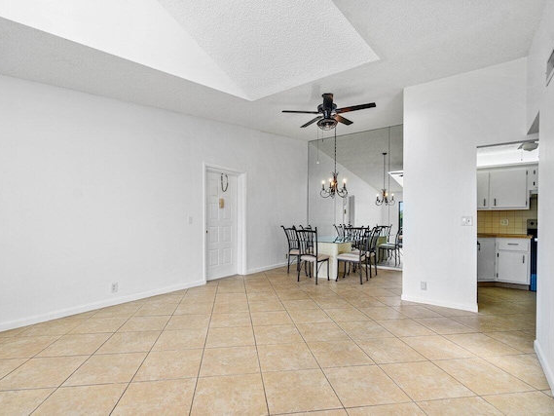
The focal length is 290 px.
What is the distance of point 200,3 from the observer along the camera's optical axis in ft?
9.39

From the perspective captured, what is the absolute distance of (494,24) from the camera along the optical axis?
8.36ft

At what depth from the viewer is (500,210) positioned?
194 inches

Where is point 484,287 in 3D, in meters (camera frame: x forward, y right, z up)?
(4.72, 3.35, -1.29)

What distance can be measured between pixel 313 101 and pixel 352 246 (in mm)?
3096

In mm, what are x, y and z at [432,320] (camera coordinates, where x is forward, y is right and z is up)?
(3185, 1700, -1223)

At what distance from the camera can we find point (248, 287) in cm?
461

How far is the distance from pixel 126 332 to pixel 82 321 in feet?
2.49

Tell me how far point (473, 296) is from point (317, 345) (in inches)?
83.3

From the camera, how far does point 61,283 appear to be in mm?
3418

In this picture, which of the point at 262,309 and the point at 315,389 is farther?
the point at 262,309

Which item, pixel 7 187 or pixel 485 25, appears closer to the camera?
pixel 485 25

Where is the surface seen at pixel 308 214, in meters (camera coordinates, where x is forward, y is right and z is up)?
(6.92, 0.74, -0.16)

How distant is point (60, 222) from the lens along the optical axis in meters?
3.42

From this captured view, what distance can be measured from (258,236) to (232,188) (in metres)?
1.09

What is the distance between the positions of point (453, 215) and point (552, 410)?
2140 millimetres

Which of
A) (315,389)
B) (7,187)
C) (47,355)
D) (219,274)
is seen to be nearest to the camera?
(315,389)

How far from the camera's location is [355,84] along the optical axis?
11.9 feet

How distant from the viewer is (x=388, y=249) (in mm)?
6216

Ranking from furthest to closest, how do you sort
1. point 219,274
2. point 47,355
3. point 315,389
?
point 219,274
point 47,355
point 315,389

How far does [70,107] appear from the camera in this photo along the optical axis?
3.51 meters

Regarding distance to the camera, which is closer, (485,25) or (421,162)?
(485,25)

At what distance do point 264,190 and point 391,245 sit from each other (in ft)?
9.43
